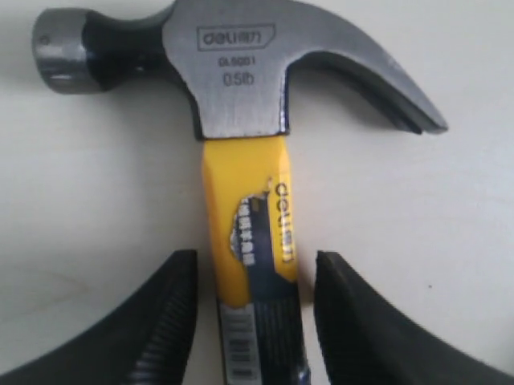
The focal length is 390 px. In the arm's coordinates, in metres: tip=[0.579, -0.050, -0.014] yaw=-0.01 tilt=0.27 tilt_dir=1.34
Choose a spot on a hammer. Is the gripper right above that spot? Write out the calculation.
Hammer: pixel (230, 52)
Going straight down, the gripper lands at: (261, 280)
Error right in the picture ~ -0.009 m
Error up in the picture ~ 0.064 m
Picture right, in the arm's axes = (cos(yaw), sin(yaw)) = (cos(-0.01), sin(-0.01)) = (1.000, -0.010)
Picture up, in the arm's axes = (-sin(yaw), cos(yaw)) = (0.010, 1.000)
Move = error right * picture right + error up * picture up = -0.009 * (1.000, -0.010) + 0.064 * (0.010, 1.000) = (-0.008, 0.064) m
New position = tip + move = (0.579, -0.050) + (-0.008, 0.064) = (0.571, 0.014) m
Length of the move = sqrt((-0.008)**2 + 0.064**2) = 0.064 m
Lined up (within 0.02 m)? 0.064 >= 0.02, so no
